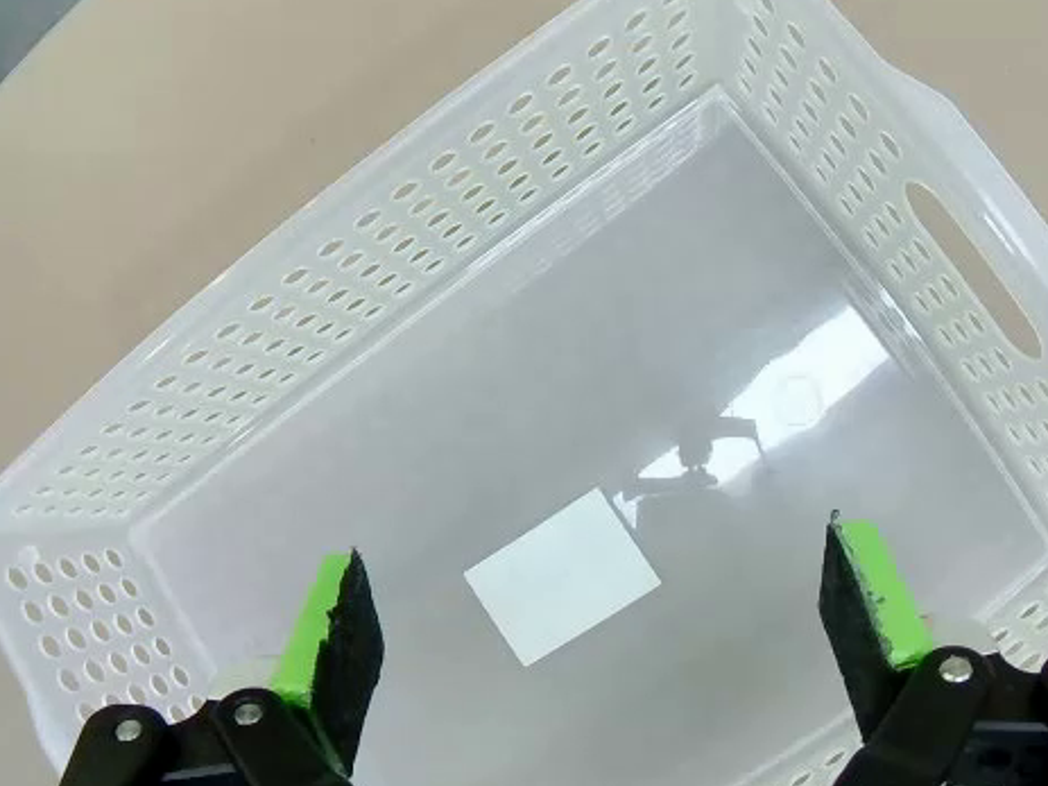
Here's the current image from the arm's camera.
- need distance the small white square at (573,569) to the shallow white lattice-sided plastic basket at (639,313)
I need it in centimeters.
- 8.0 centimeters.
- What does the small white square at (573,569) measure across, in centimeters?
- 3.5 centimeters.
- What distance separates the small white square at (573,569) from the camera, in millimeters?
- 238 millimeters.
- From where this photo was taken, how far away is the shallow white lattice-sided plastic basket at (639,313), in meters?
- 0.246 meters.
